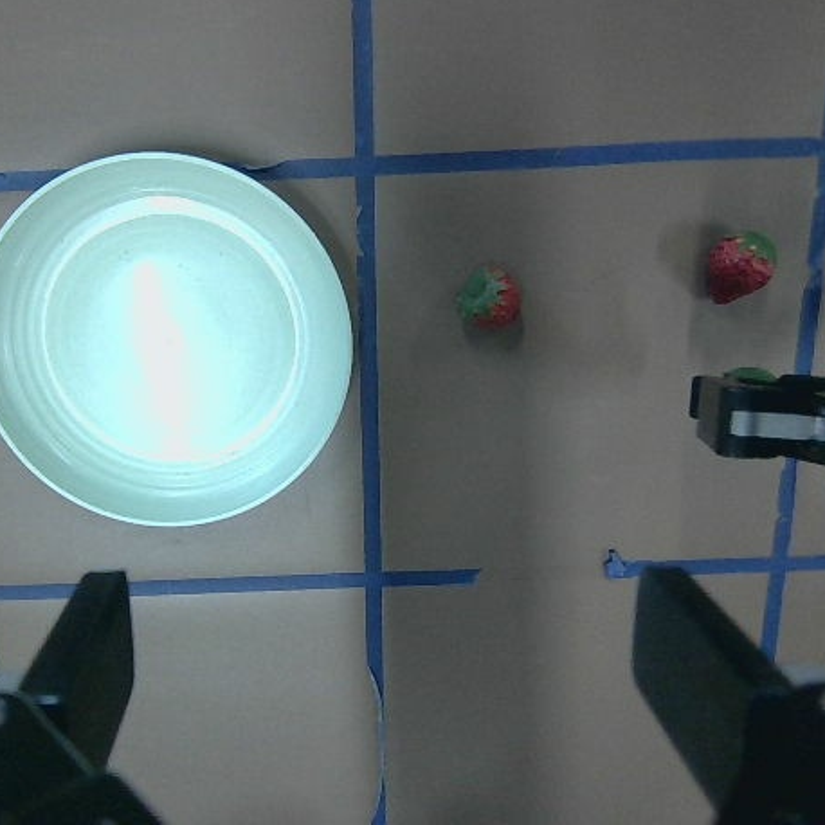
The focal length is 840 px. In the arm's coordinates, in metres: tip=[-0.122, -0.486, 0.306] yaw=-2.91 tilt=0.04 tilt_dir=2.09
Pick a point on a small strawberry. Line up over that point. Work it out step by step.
Small strawberry: at (741, 265)
Going straight down, the gripper lands at: (348, 330)
Offset right in the image ≈ 0.196 m
Offset up in the image ≈ 0.031 m
Image right, in the arm's axes = (cos(yaw), sin(yaw)) = (cos(-2.91), sin(-2.91)) = (-0.973, -0.230)
Image up, in the arm's axes = (-sin(yaw), cos(yaw)) = (0.230, -0.973)
Move = offset right × image right + offset up × image up = 0.196 × (-0.973, -0.230) + 0.031 × (0.230, -0.973) = (-0.184, -0.075) m
Target = tip + move = (-0.122, -0.486) + (-0.184, -0.075) = (-0.306, -0.561) m
Distance to move = √((-0.184)² + (-0.075)²) = 0.199 m
Lined up before the move (within 0.02 m)? 0.199 ≥ 0.02, so no
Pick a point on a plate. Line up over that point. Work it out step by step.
Plate: at (159, 316)
Going straight down, the gripper lands at: (348, 330)
Offset right in the image ≈ -0.100 m
Offset up in the image ≈ 0.006 m
Image right, in the arm's axes = (cos(yaw), sin(yaw)) = (cos(-2.91), sin(-2.91)) = (-0.973, -0.230)
Image up, in the arm's axes = (-sin(yaw), cos(yaw)) = (0.230, -0.973)
Move = offset right × image right + offset up × image up = -0.100 × (-0.973, -0.230) + 0.006 × (0.230, -0.973) = (0.099, 0.017) m
Target = tip + move = (-0.122, -0.486) + (0.099, 0.017) = (-0.023, -0.469) m
Distance to move = √(0.099² + 0.017²) = 0.100 m
Lined up before the move (within 0.02 m)? 0.100 ≥ 0.02, so no
